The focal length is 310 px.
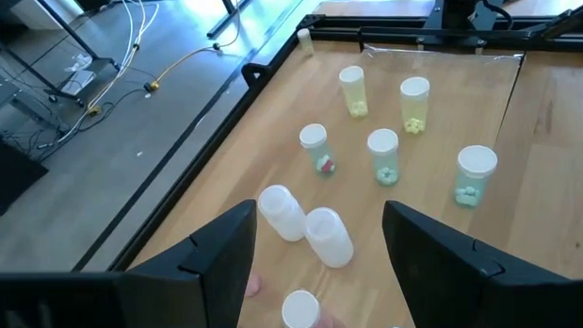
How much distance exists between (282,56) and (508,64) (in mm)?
510

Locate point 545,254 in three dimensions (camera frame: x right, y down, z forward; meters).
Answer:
(0.301, 0.107, 0.356)

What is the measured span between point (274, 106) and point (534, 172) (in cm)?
46.9

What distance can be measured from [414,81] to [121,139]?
2.52 metres

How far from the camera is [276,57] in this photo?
0.75 m

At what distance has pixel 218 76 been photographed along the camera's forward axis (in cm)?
246.1

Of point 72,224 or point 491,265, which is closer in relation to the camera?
point 491,265

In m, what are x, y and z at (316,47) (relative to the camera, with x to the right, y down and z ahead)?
(0.063, -0.286, 0.751)

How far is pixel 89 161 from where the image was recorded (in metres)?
2.32

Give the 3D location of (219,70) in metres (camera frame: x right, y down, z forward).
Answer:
(-0.591, -0.773, 2.517)

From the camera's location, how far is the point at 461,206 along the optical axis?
27.5 centimetres

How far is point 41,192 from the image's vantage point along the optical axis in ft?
7.39

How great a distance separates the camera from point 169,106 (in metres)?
2.43

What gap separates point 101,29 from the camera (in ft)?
12.96

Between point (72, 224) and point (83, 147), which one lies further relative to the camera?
point (83, 147)

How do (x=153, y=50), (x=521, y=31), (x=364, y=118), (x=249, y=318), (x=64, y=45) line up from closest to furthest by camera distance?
(x=249, y=318) < (x=364, y=118) < (x=521, y=31) < (x=153, y=50) < (x=64, y=45)

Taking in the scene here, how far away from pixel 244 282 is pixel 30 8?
215.79 inches

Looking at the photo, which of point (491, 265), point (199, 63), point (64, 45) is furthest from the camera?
point (64, 45)

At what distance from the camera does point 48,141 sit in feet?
8.69

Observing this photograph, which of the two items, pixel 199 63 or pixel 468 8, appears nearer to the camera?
pixel 468 8

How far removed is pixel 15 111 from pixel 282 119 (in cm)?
384.9

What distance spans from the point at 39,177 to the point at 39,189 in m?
0.14

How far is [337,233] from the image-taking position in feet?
0.79
